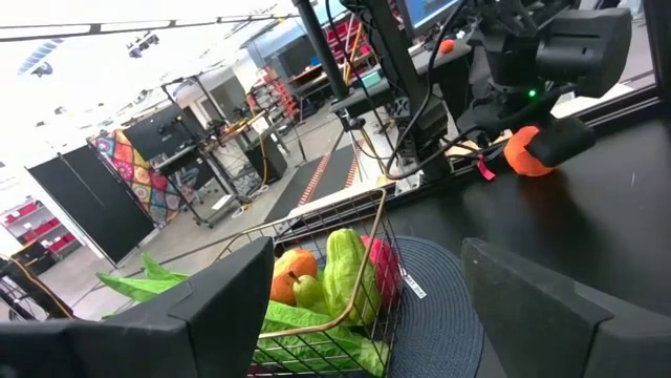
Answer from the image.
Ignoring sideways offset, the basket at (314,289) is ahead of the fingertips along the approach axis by 22.7cm.
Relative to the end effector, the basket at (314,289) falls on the left.
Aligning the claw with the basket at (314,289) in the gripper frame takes 3.9cm to the left and 17.9cm down.
